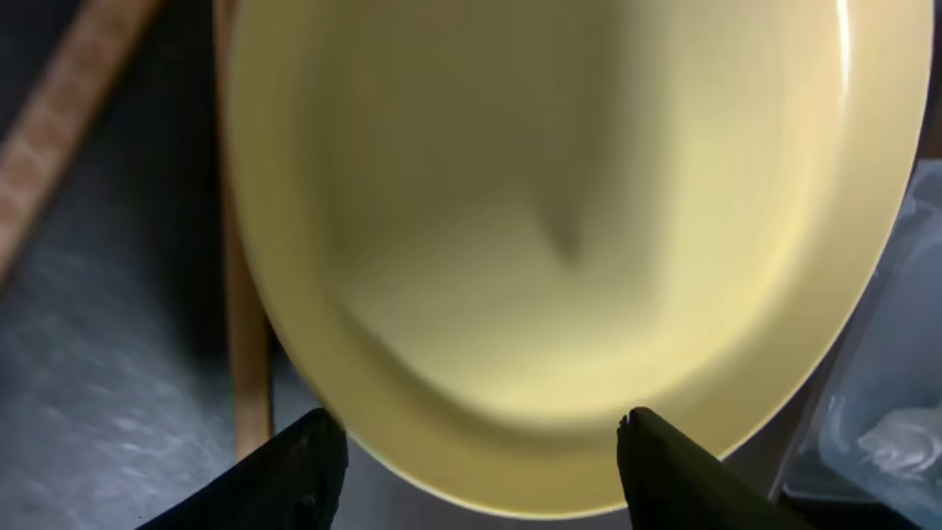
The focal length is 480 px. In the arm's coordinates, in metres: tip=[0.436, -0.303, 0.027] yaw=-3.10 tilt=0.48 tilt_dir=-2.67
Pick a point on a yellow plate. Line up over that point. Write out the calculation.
Yellow plate: pixel (560, 221)
Where the gripper would land: (427, 380)
Error right in the picture ≈ 0.038 m
Error up in the picture ≈ 0.036 m
Picture right, in the arm's axes = (cos(yaw), sin(yaw)) = (cos(-3.10), sin(-3.10)) = (-0.999, -0.042)
Picture up, in the arm's axes = (-sin(yaw), cos(yaw)) = (0.042, -0.999)
Move = error right × picture right + error up × picture up = 0.038 × (-0.999, -0.042) + 0.036 × (0.042, -0.999) = (-0.036, -0.038) m
Target = tip + move = (0.436, -0.303) + (-0.036, -0.038) = (0.400, -0.341) m
Length of the move = √((-0.036)² + (-0.038)²) = 0.052 m
Lined up already (within 0.02 m)? 0.052 ≥ 0.02, so no
